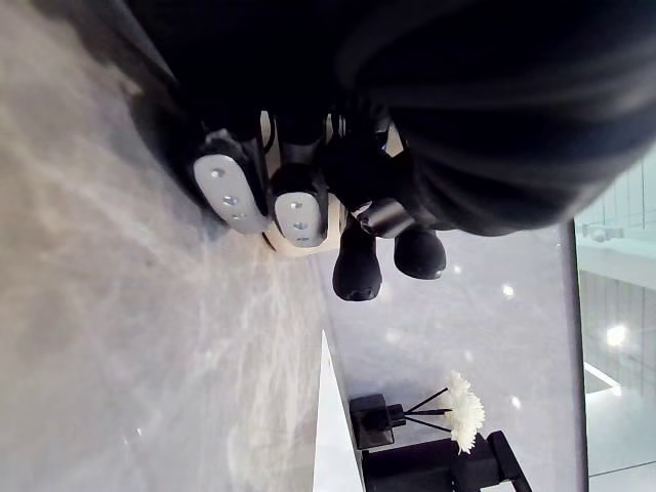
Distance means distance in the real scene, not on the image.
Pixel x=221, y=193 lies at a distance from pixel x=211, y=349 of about 45 millimeters.
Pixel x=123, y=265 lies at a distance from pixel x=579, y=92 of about 80 millimeters.
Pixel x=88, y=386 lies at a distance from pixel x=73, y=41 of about 60 millimeters.
